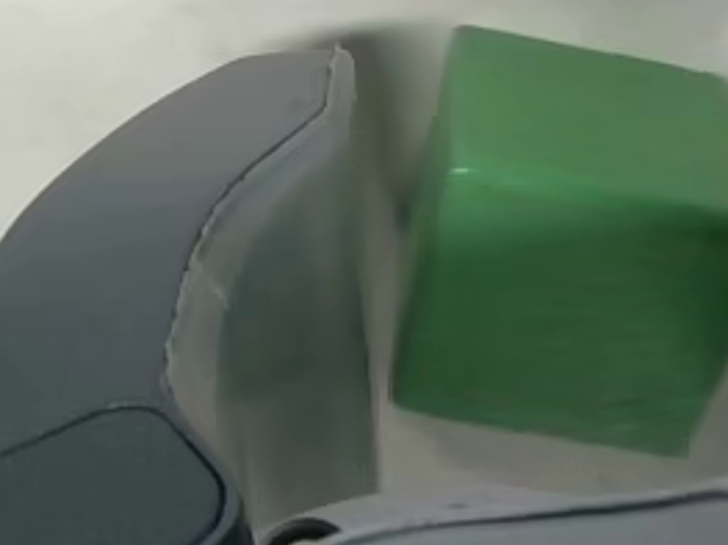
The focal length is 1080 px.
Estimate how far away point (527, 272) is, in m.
0.127
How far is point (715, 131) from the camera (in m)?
0.137
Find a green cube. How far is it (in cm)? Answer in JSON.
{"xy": [585, 247], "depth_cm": 12.4}
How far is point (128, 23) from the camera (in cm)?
16.2
